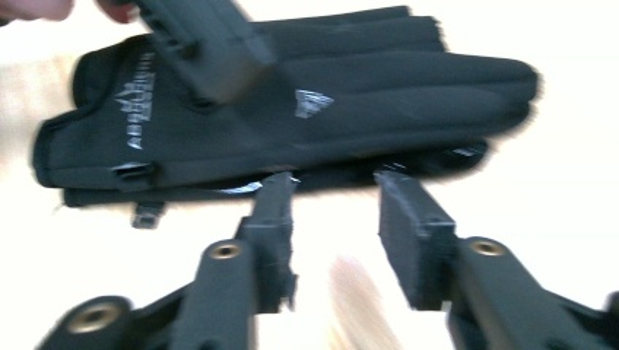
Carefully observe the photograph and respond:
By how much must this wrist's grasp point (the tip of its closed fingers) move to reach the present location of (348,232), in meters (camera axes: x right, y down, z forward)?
(0.008, 0.015, 0.020)

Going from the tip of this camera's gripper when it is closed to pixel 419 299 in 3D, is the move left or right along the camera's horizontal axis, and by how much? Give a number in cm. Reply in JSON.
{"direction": "right", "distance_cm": 1.7}

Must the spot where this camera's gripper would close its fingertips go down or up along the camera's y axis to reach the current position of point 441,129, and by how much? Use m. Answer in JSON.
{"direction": "up", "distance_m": 0.027}

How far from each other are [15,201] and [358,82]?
0.179m

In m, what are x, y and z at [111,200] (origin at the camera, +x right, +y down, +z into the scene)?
(-0.092, 0.012, 0.148)

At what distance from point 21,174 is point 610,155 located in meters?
0.287

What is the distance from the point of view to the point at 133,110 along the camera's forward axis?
149mm

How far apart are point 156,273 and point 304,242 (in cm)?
6.2

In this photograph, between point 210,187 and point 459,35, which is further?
point 459,35

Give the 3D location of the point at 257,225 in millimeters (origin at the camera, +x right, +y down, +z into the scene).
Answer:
(-11, 11, 71)

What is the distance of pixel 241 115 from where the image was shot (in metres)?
0.139

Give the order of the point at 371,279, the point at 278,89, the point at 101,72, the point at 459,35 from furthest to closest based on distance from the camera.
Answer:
the point at 459,35 → the point at 101,72 → the point at 278,89 → the point at 371,279

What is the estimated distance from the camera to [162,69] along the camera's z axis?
155 mm

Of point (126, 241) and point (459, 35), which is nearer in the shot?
point (126, 241)

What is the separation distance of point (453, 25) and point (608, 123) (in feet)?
0.312

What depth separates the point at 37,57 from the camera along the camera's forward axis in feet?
0.720

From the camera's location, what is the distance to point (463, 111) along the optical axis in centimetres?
12.8

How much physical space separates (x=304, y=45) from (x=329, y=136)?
0.178 ft

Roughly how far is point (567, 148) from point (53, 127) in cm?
24.1

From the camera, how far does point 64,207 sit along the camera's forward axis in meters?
0.152

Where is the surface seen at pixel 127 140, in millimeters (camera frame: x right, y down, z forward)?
(-82, -16, 142)

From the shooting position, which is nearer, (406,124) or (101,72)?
(406,124)

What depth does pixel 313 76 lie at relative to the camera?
0.472 ft

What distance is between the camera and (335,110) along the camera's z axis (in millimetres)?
134

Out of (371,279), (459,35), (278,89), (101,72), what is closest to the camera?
(371,279)

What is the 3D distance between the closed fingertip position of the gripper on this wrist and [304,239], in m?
0.029

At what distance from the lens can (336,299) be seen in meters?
0.119
